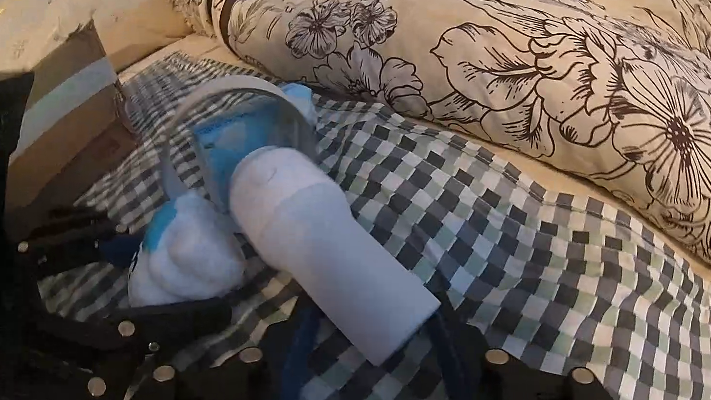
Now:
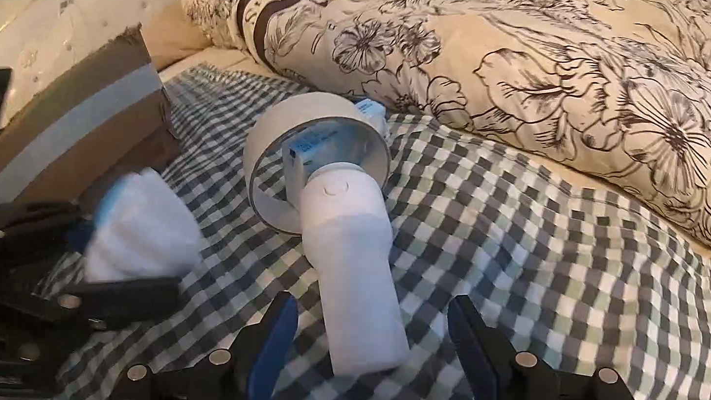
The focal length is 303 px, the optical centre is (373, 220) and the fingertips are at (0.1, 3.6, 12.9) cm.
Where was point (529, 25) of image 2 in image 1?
out of view
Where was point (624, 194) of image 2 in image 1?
[612, 201]
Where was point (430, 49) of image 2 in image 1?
[384, 27]
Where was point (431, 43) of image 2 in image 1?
[386, 21]
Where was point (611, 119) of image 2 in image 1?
[598, 107]
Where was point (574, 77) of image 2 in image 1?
[552, 56]
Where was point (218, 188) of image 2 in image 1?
[158, 185]
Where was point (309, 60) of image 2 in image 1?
[265, 45]
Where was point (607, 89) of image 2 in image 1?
[594, 71]
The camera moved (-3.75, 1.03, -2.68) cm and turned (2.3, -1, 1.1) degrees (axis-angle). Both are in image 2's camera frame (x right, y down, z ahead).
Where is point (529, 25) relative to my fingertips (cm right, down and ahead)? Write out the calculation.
In image 1: out of view, so can't triangulate
Depth by eye: about 17.9 cm
Right of the camera: about 12.4 cm
Down from the camera: about -15.4 cm
From the fingertips = (right, down, depth) - fingertips = (12.4, -15.4, 17.9) - (0.1, 3.6, 12.9) = (12.3, -19.0, 5.0) cm
If I closed now, would that point be between the fingertips? no
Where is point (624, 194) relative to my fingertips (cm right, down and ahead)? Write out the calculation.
In image 1: (612, 201)
Lens distortion: too large to triangulate
Depth by eye: about 15.5 cm
Right of the camera: about 17.4 cm
Down from the camera: about -1.8 cm
From the fingertips = (right, down, depth) - fingertips = (17.4, -1.8, 15.5) - (0.1, 3.6, 12.9) = (17.3, -5.4, 2.6) cm
If I closed now, would that point be between the fingertips? no
